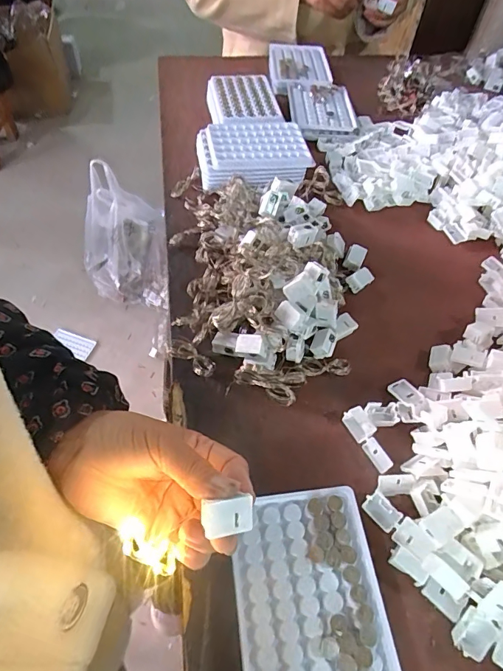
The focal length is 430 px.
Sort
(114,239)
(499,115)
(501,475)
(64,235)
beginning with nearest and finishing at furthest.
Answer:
(501,475)
(499,115)
(114,239)
(64,235)

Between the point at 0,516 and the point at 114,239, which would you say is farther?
the point at 114,239

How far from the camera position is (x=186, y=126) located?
2.090ft

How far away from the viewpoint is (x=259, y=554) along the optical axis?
0.971 ft

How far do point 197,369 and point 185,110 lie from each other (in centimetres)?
47.6

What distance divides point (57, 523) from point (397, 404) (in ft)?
0.91

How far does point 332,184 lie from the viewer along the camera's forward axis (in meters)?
0.56

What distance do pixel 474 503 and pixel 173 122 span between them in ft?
2.02

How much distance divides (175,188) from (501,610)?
20.24 inches

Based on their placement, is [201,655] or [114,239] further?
[114,239]

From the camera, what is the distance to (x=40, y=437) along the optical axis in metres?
0.26

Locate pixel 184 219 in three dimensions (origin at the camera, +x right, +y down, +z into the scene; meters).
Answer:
(-0.078, -0.136, 0.502)

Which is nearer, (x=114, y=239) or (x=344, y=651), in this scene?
(x=344, y=651)

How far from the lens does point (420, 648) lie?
28.4 cm

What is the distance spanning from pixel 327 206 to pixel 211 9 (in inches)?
23.01

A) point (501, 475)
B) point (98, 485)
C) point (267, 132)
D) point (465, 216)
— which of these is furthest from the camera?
point (267, 132)

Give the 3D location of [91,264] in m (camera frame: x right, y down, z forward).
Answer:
(-0.510, -0.227, 1.366)

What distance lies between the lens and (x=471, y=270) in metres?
0.49

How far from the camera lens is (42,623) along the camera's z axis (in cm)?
22.8

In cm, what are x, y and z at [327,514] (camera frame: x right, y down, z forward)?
(5.5, 13.0, 31.0)

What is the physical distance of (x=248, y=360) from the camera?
384mm

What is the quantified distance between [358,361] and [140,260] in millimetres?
1013

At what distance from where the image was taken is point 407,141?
61.1cm
